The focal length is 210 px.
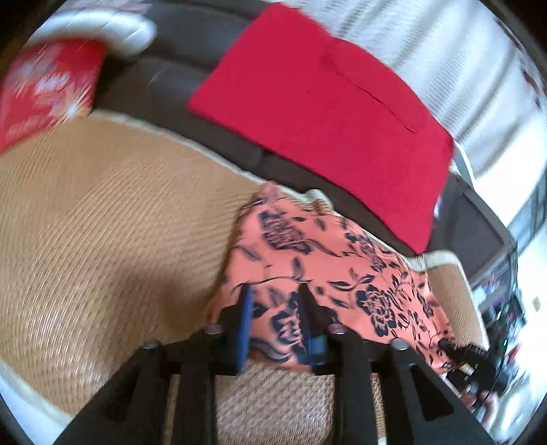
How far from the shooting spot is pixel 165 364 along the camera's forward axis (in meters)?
0.06

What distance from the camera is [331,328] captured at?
0.259 feet

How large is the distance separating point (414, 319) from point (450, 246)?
908 mm

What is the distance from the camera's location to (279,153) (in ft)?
1.66

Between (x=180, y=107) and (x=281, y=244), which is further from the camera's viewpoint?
(x=180, y=107)

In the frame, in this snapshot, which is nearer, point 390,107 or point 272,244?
point 272,244

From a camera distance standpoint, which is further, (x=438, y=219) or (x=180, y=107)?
(x=438, y=219)

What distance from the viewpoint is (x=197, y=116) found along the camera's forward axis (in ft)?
1.41

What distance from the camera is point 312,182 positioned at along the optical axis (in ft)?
1.80

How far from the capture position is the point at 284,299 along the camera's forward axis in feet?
0.67

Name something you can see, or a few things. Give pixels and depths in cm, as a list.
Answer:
- coral floral garment (328,259): 27.0 cm
- red cushion (317,113): 49.4 cm

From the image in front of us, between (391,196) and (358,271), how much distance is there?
0.46 metres

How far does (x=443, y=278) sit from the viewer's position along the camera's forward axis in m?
0.60

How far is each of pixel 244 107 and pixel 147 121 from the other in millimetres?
253

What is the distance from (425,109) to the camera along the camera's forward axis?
0.57 metres

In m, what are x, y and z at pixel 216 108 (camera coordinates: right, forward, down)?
(-0.136, 0.434, -0.310)

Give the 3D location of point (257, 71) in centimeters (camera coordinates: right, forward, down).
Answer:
(-3.9, 42.9, -43.1)

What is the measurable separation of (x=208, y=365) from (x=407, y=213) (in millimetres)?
771
